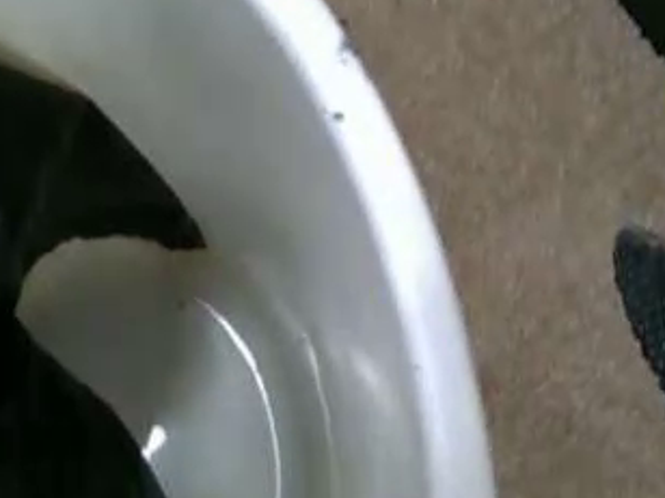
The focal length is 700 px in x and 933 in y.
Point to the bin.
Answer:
(264,113)

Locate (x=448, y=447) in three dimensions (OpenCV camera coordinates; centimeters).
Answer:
(1.9, 2.5, 12.3)

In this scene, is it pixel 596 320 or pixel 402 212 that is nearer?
pixel 402 212

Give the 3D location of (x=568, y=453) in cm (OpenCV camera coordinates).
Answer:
(12.2, 8.1, 39.4)

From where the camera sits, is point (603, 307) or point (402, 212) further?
point (603, 307)

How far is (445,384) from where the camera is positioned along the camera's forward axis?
125 mm

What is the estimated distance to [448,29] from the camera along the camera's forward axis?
431 mm

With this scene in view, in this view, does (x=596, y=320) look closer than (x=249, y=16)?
No

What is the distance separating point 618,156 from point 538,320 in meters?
0.085

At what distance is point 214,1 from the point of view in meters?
0.152

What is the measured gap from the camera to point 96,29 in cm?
19.0

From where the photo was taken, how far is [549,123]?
42.4 cm

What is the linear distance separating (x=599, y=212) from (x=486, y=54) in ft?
0.300

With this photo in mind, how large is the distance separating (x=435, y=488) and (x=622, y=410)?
1.010ft

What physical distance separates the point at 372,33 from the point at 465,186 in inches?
3.47

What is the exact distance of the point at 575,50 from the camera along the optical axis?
43.0 centimetres

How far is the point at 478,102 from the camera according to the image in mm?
425

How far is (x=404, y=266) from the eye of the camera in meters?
0.130
